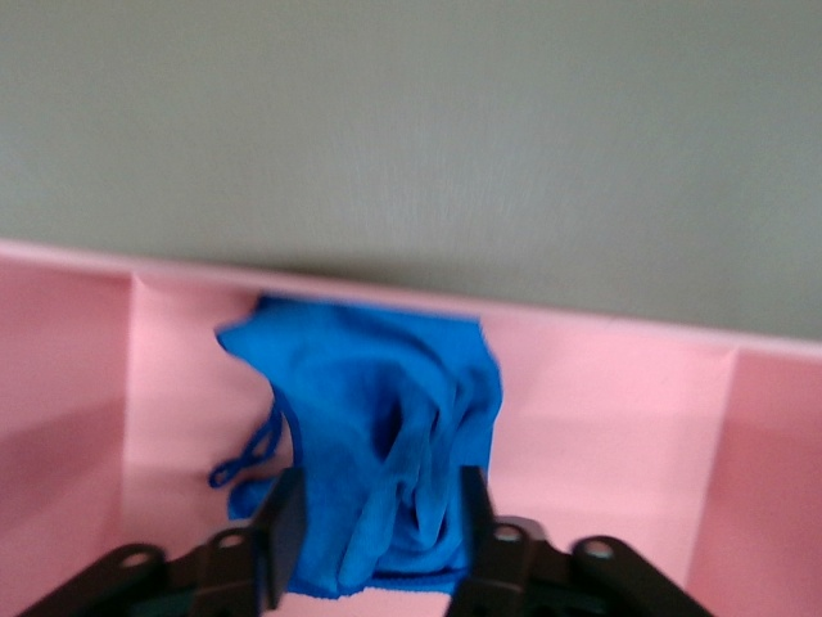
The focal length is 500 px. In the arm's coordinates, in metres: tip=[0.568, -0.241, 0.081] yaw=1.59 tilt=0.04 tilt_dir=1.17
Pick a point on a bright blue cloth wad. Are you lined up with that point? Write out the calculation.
Bright blue cloth wad: pixel (389, 395)
Going straight down, the gripper lands at: (383, 435)
Error right in the image ≈ 0.002 m
Error up in the image ≈ 0.019 m
Image right, in the arm's axes = (cos(yaw), sin(yaw)) = (cos(1.59), sin(1.59)) = (-0.019, 1.000)
Image up, in the arm's axes = (-sin(yaw), cos(yaw)) = (-1.000, -0.019)
Move = error right × image right + error up × image up = 0.002 × (-0.019, 1.000) + 0.019 × (-1.000, -0.019) = (-0.019, 0.002) m
New position = tip + move = (0.568, -0.241) + (-0.019, 0.002) = (0.549, -0.239) m
Distance to move = √((-0.019)² + 0.002²) = 0.019 m
Lined up (within 0.02 m)? 0.019 < 0.02, so yes
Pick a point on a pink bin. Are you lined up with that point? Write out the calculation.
Pink bin: pixel (669, 440)
Going straight down, the gripper lands at: (383, 435)
Error right in the image ≈ 0.151 m
Error up in the image ≈ -0.024 m
Image right, in the arm's axes = (cos(yaw), sin(yaw)) = (cos(1.59), sin(1.59)) = (-0.019, 1.000)
Image up, in the arm's axes = (-sin(yaw), cos(yaw)) = (-1.000, -0.019)
Move = error right × image right + error up × image up = 0.151 × (-0.019, 1.000) + (-0.024) × (-1.000, -0.019) = (0.021, 0.151) m
New position = tip + move = (0.568, -0.241) + (0.021, 0.151) = (0.589, -0.090) m
Distance to move = √(0.021² + 0.151²) = 0.152 m
Lined up (within 0.02 m)? 0.152 ≥ 0.02, so no
